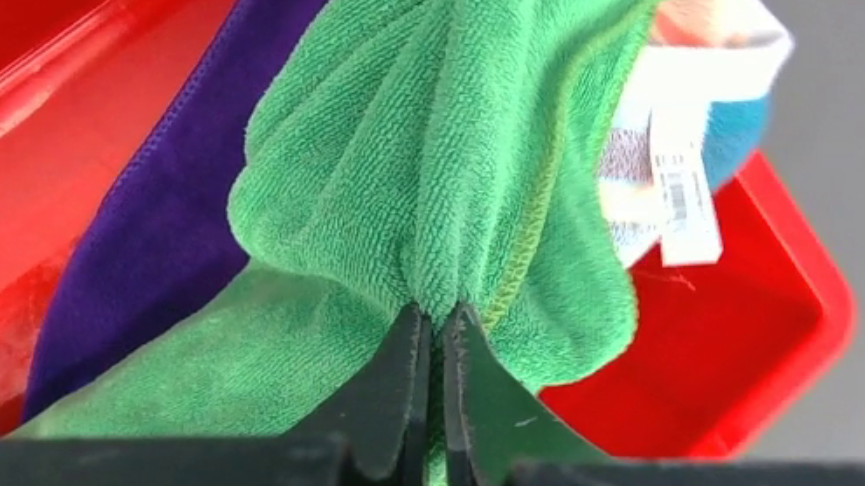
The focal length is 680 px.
Say whether the white towel @ column 687, row 104 is less than 50 mm from the pincer tips. No
Sideways, where's the purple towel @ column 156, row 250 compared to the fingertips (millimeters)? 112 mm left
how far forward must the claw go to be level with the purple towel @ column 156, row 250
[millimeters] Roughly 87 mm
